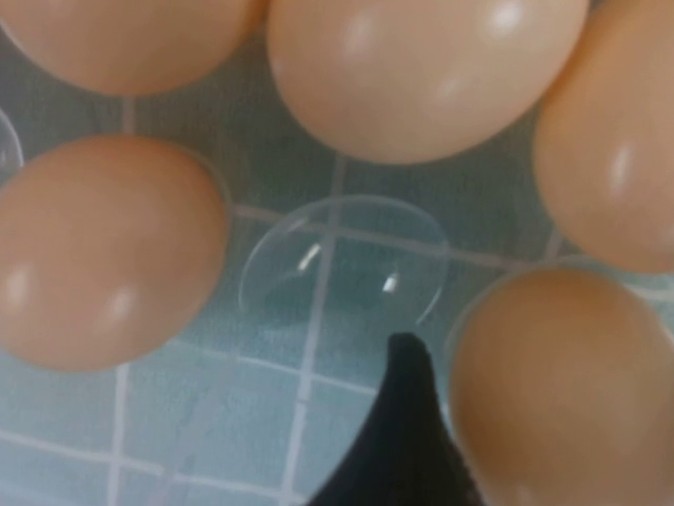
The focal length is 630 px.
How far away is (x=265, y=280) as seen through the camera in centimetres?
15.0

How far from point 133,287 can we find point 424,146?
57 mm

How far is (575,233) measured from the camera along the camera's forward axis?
0.331 ft

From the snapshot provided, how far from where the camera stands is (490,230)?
0.446 feet

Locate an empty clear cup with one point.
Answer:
(343, 264)

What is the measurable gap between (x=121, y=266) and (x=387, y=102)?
5.5 cm

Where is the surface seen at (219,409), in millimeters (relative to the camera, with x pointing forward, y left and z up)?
(166, 28, -39)

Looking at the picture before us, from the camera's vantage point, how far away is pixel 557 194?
0.099 metres

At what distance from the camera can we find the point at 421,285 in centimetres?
14.3

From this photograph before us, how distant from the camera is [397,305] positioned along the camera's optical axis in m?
0.146

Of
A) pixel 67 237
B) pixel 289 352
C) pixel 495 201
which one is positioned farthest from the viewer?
pixel 289 352

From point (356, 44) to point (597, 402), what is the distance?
0.067m

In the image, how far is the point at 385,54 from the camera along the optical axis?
8.9 centimetres

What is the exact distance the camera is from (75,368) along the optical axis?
0.122m

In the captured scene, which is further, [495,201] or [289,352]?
[289,352]

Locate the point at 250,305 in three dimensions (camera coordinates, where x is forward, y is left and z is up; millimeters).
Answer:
(153, 19, -11)

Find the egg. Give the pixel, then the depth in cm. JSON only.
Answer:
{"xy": [565, 385], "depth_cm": 10.4}

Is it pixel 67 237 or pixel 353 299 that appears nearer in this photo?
pixel 67 237

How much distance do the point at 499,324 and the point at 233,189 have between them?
0.065m
